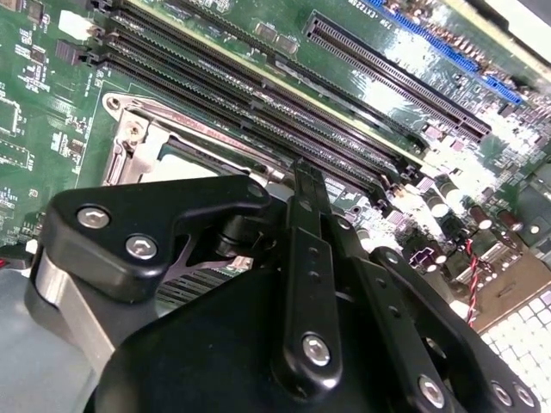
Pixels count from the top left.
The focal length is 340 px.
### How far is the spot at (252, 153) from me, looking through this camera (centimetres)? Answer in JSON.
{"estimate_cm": 15.9}

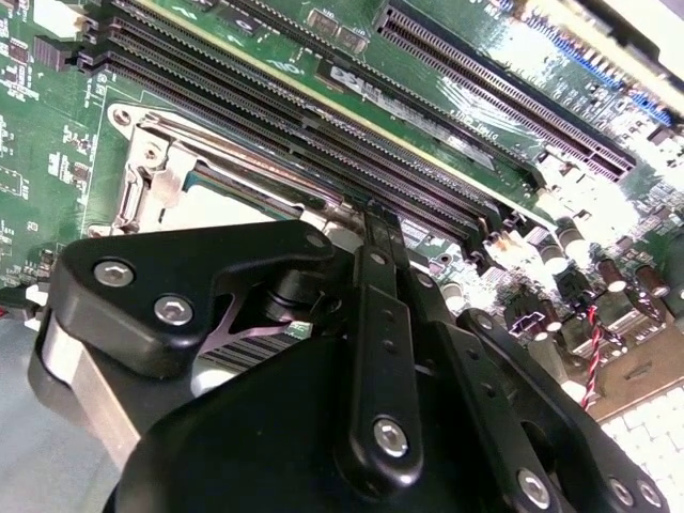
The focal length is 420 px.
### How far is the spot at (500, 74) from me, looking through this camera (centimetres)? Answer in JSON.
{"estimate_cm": 11.3}

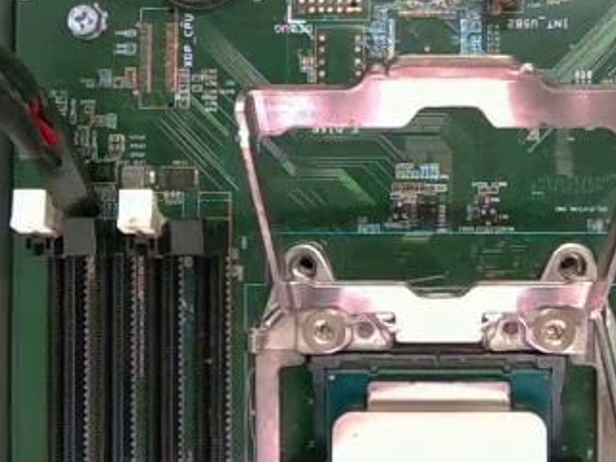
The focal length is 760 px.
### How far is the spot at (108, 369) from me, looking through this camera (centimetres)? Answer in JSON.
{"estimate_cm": 16.5}

